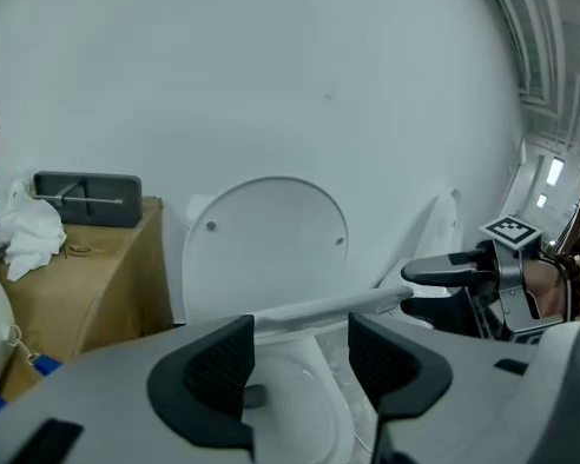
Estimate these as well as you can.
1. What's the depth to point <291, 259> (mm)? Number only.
379
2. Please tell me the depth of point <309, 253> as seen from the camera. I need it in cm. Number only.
38.7
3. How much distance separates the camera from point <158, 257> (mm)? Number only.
459
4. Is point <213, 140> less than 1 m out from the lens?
Yes.
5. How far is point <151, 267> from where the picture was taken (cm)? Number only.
40.1
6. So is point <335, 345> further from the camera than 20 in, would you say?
Yes.
